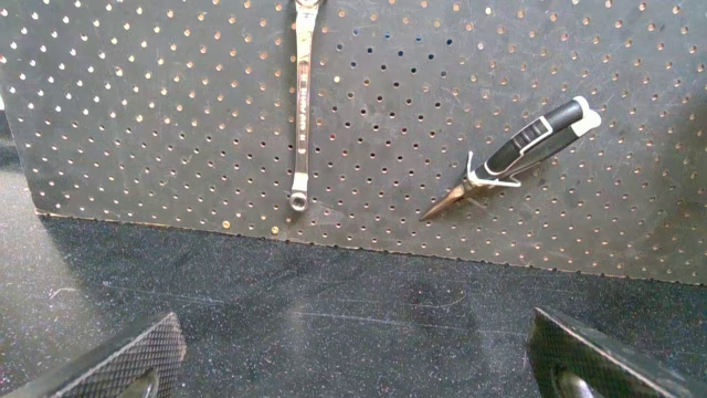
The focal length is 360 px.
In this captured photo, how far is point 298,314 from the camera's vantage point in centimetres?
30.2

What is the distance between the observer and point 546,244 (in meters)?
0.368

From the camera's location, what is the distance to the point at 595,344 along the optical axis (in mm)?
71

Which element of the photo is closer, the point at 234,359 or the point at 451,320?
the point at 234,359

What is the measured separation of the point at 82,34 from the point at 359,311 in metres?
0.338

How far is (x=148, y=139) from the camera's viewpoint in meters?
0.343

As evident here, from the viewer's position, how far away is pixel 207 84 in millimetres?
318

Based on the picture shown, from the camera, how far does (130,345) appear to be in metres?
0.080

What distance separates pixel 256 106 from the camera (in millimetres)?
324

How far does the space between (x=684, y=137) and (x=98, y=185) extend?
1.828 ft

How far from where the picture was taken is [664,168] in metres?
0.325

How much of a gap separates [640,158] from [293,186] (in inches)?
12.53

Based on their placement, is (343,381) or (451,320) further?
(451,320)

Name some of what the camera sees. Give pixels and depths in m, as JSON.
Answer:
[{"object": "long silver wrench", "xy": [301, 100], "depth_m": 0.312}, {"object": "black-and-white-handled pliers", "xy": [519, 155], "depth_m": 0.279}]

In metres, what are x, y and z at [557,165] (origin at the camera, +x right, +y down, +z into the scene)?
(0.197, -0.032, 0.331)

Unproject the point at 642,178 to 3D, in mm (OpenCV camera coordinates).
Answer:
(277, -20, 331)

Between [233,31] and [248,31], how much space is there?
12mm
